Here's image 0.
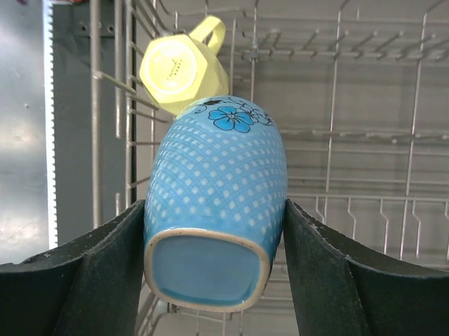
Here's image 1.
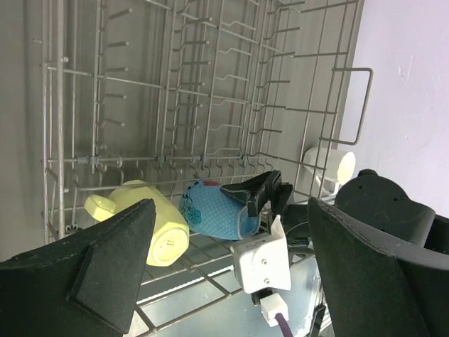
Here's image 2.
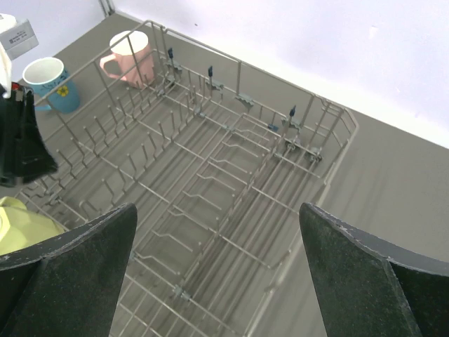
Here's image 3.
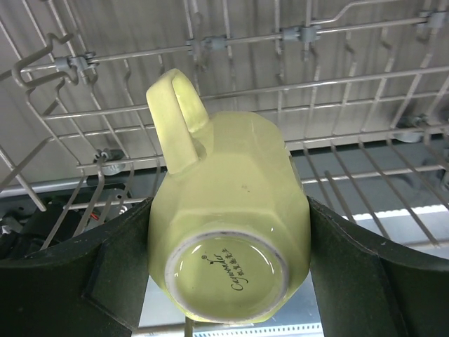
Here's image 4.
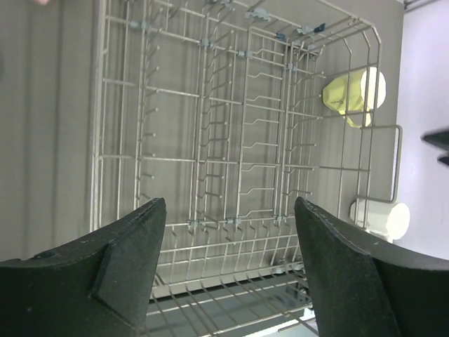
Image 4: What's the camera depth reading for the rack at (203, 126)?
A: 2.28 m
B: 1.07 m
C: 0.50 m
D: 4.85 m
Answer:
C
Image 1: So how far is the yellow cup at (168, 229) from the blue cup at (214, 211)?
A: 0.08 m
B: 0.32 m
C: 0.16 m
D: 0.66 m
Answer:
A
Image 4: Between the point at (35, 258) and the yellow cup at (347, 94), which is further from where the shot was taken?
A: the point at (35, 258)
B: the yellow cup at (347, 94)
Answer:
B
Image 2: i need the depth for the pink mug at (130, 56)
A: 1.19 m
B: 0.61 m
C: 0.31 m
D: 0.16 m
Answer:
B
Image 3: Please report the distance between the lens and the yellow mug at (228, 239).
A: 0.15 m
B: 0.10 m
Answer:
B
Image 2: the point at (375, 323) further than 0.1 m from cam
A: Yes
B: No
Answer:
B
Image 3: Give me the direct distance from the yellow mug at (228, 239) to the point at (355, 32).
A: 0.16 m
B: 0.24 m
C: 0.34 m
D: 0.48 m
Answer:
B
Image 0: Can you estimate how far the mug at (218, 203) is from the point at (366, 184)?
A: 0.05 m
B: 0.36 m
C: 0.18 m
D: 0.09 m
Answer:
B
